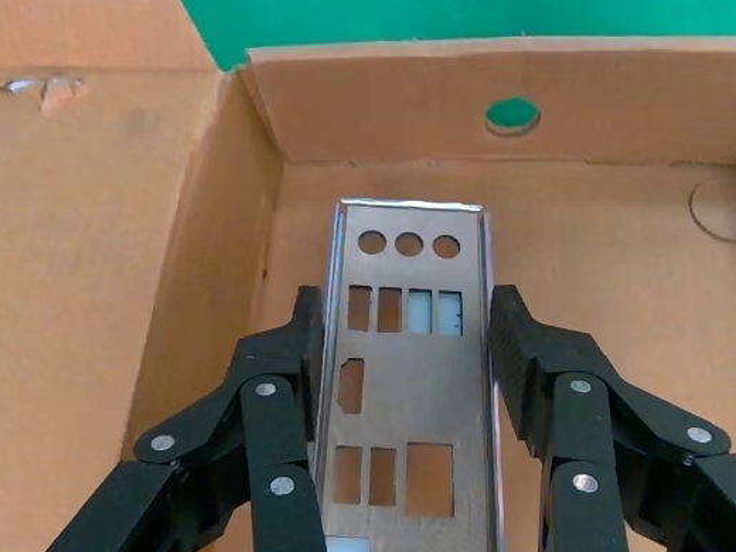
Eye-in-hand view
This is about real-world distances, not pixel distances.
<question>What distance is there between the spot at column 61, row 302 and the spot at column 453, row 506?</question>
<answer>11.1 centimeters.</answer>
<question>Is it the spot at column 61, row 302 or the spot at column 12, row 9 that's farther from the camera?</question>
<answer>The spot at column 12, row 9.</answer>
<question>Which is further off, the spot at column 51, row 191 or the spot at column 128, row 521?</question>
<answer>The spot at column 51, row 191.</answer>
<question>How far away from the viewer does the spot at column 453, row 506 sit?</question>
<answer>14.3 centimeters.</answer>
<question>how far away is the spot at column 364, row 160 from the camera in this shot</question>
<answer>22.4 centimeters.</answer>
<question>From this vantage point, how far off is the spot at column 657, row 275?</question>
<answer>19.6 centimeters.</answer>
